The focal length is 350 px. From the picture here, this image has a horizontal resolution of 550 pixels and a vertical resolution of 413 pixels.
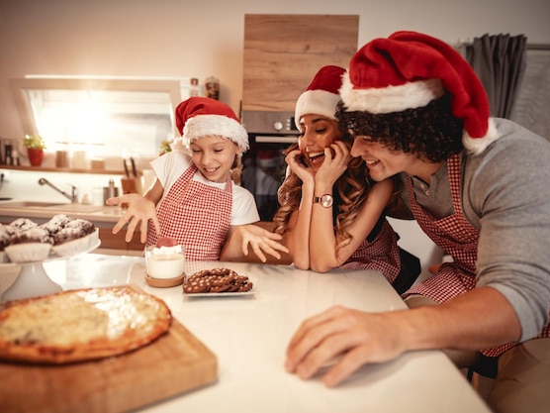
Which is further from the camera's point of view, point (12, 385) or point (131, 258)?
point (131, 258)

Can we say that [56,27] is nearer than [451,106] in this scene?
No

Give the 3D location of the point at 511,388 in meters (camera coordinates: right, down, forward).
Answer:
(0.60, 0.46, 0.89)

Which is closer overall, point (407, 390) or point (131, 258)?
point (407, 390)

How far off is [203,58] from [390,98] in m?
2.67

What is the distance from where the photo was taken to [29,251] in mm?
817

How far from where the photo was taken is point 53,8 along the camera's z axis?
132 inches

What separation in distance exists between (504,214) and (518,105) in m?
2.83

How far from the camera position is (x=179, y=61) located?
3.25 m

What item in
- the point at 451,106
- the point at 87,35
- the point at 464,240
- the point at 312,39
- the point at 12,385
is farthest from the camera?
the point at 87,35

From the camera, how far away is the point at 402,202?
1.50m

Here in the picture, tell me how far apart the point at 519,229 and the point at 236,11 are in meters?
3.07

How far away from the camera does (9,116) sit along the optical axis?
3.53 m

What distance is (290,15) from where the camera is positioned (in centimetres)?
255

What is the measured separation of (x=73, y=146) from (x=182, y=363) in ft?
11.8

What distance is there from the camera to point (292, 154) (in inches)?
60.5

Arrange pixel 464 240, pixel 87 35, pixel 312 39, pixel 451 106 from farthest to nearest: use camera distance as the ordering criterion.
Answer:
pixel 87 35 → pixel 312 39 → pixel 464 240 → pixel 451 106

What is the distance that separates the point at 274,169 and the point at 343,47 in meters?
1.02

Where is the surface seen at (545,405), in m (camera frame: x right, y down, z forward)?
(0.63, 0.46, 0.82)

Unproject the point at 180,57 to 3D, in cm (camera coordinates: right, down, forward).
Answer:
(-86, -136, 324)

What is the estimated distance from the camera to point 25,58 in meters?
3.45

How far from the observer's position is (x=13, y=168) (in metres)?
3.38

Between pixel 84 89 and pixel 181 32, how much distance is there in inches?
42.3
